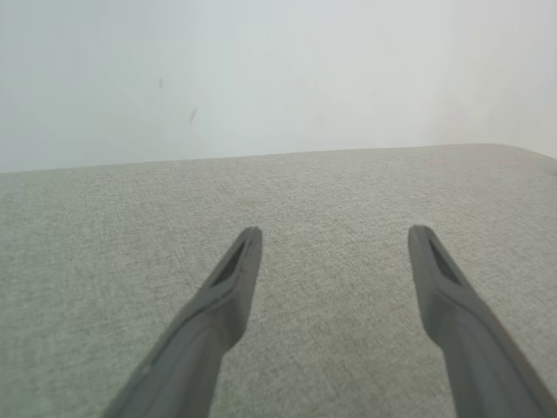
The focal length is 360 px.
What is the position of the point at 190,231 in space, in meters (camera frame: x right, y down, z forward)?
(-0.042, 0.011, 0.181)

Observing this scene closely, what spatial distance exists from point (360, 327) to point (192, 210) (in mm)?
111

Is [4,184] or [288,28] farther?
[288,28]

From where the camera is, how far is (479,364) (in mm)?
61

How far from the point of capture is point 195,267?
156 millimetres

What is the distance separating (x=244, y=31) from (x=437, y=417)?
0.460m

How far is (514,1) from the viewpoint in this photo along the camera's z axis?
1.960 feet

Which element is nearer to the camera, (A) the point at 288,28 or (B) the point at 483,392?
(B) the point at 483,392

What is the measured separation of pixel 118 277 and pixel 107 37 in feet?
1.134

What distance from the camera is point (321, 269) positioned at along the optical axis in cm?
16.3

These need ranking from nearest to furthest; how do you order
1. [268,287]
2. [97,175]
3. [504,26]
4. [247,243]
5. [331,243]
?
[247,243]
[268,287]
[331,243]
[97,175]
[504,26]

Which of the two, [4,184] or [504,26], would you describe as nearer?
[4,184]

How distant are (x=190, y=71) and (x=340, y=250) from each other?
354 mm

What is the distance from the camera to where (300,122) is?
1.783ft

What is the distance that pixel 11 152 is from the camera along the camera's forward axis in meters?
0.406

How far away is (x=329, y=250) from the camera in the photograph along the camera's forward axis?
178 millimetres

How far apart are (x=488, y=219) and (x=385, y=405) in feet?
0.611

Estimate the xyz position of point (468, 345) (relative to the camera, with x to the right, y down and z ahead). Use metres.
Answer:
(0.038, 0.027, 0.065)

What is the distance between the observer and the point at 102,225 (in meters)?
0.179

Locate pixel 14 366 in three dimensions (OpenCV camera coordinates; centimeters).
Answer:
(-7.6, 4.6, 10.9)

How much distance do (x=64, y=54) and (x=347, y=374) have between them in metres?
0.420

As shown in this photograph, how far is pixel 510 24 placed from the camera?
618 millimetres

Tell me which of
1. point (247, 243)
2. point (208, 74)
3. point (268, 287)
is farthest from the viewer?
point (208, 74)
